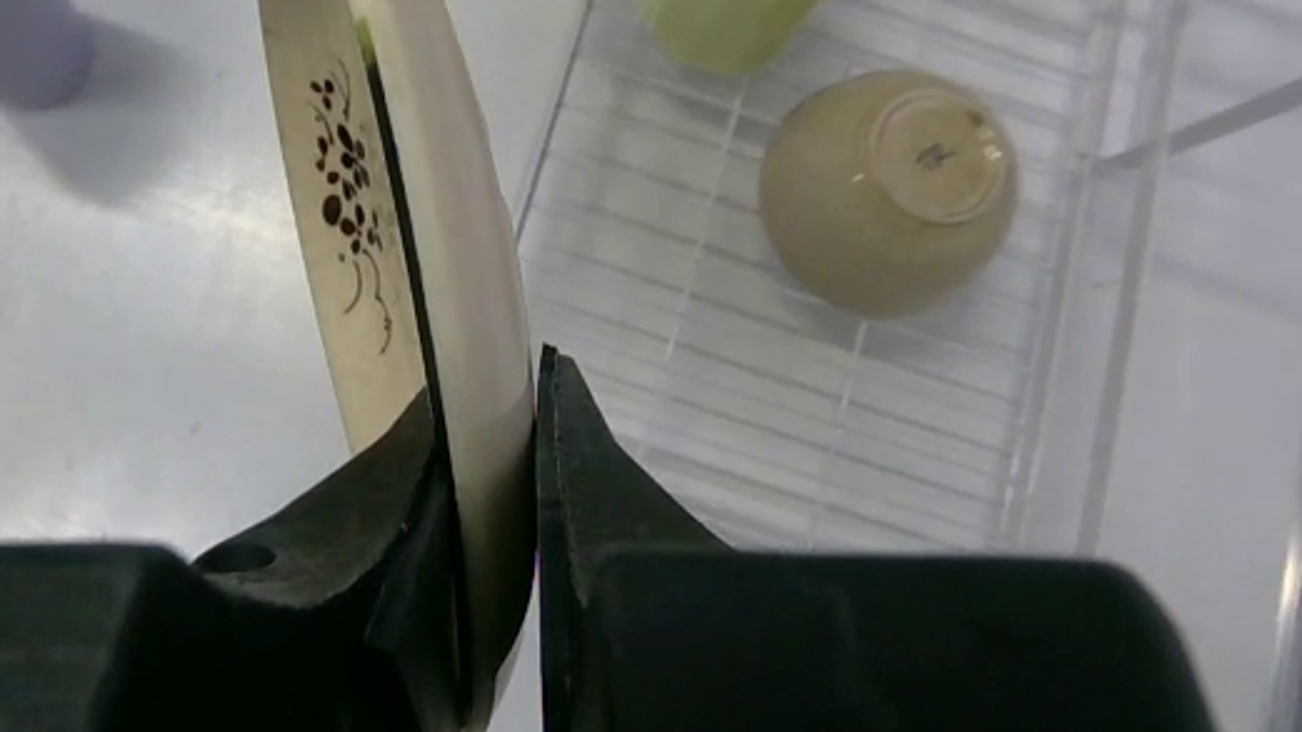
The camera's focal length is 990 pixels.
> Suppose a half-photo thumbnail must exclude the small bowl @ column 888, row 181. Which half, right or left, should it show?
left
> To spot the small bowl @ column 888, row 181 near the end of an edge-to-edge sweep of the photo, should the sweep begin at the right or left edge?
left
